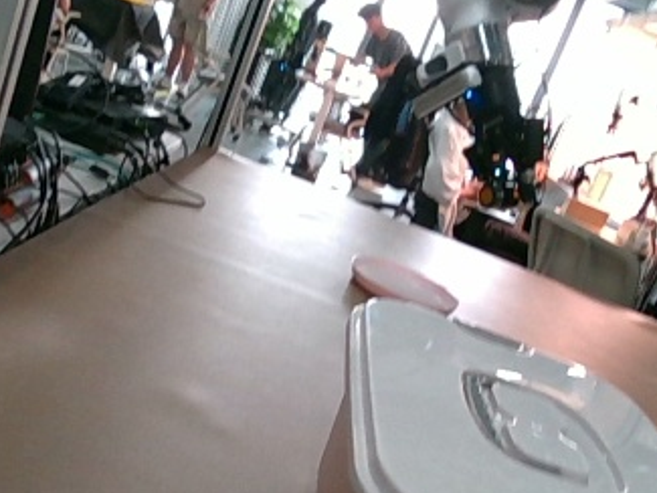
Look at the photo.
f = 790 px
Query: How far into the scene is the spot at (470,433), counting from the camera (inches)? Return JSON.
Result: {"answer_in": 17.4}
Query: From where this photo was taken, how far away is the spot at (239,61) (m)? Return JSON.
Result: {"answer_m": 1.707}
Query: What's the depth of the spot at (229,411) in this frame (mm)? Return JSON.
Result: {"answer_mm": 683}
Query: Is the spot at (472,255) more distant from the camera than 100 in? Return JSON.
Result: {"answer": false}
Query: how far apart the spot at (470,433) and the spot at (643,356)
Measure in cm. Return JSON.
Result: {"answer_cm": 117.9}
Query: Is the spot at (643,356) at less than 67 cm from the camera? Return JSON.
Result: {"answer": false}
